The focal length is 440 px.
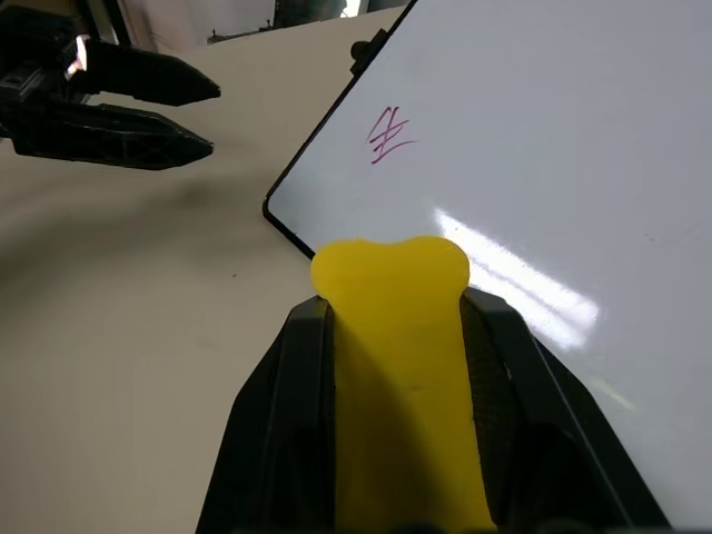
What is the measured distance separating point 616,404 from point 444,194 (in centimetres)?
11.2

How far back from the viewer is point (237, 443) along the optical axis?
0.198ft

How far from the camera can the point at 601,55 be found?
0.187 m

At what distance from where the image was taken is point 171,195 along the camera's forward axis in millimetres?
302

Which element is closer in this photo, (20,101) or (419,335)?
(419,335)

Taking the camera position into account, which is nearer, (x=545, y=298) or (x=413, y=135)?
(x=545, y=298)

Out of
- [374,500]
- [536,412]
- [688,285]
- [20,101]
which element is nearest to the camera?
[536,412]

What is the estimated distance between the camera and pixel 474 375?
84 mm

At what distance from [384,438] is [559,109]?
0.555 ft

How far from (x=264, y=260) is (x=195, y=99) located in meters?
0.113

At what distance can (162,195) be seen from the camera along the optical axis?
302 millimetres

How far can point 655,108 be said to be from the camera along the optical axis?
0.168 meters

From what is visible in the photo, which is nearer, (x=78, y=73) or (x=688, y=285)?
(x=688, y=285)

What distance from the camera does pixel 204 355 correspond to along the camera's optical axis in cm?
20.7

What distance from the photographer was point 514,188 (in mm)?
191

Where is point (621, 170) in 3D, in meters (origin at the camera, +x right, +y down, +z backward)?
(0.105, -0.037, -0.168)

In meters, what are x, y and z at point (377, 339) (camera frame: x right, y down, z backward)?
(0.006, 0.015, -0.090)

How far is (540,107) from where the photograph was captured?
7.71 inches

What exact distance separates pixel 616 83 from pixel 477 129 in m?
0.059

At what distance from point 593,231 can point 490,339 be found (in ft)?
0.388

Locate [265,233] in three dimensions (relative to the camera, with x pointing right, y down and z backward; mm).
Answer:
(-52, -21, -268)

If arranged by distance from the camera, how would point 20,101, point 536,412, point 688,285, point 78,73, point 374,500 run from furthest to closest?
point 78,73 → point 20,101 → point 688,285 → point 374,500 → point 536,412

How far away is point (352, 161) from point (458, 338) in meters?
0.178
